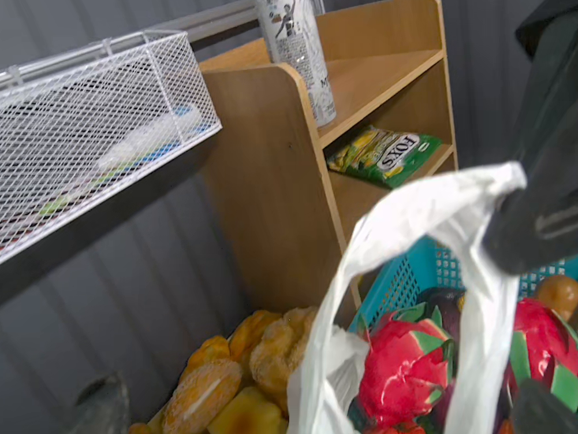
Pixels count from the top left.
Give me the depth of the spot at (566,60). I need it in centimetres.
10.7 centimetres.
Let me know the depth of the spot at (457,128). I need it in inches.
27.5 inches.
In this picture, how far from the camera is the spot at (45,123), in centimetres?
33.0 centimetres.
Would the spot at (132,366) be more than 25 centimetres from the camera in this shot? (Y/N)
Y.
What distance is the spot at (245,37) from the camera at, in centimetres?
62.3 centimetres.
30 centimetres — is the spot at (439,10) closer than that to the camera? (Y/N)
N.
